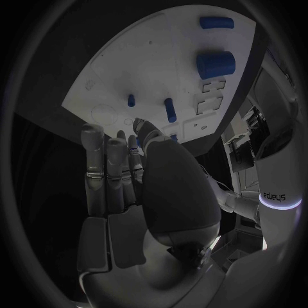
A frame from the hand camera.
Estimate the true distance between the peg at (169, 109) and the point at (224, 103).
~185 mm
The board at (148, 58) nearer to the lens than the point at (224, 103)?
Yep
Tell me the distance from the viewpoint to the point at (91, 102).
~133 mm
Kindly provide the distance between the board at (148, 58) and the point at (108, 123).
~157 mm
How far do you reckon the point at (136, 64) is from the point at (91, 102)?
~108 mm
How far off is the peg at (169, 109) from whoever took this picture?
~145 mm
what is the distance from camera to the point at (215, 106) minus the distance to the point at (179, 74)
~44 mm
